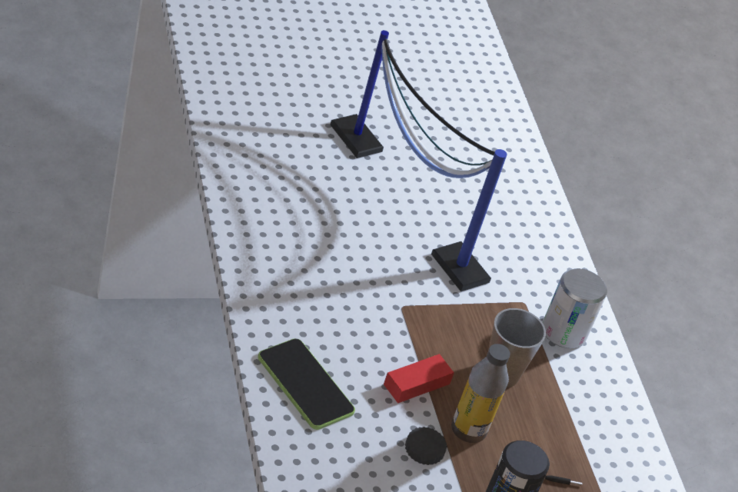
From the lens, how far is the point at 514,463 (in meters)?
2.28

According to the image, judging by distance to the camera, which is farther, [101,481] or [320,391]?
[101,481]

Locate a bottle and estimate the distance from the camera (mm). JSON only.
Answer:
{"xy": [482, 396], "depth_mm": 2386}

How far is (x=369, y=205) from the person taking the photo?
9.097 ft

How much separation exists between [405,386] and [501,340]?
0.15 metres

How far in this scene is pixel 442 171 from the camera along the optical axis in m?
2.68

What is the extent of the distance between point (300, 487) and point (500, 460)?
27.6cm

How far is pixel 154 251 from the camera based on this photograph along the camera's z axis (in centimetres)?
371.1

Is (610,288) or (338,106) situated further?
(610,288)

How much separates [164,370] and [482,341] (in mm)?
1240

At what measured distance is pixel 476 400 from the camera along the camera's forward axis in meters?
2.40

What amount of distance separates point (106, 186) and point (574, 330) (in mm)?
1741

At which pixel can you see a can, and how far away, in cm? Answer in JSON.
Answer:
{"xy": [574, 307], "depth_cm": 257.1}

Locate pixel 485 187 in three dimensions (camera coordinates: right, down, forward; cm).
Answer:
(17.7, -8.9, 258.0)

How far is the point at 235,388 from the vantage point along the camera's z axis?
12.080 ft

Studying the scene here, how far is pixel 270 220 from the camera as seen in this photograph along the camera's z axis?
2699 mm

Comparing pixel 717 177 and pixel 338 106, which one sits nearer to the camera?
pixel 338 106

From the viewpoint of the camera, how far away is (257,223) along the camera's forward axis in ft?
8.82

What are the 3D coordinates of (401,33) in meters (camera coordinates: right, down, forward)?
(0.060, -0.391, 3.126)
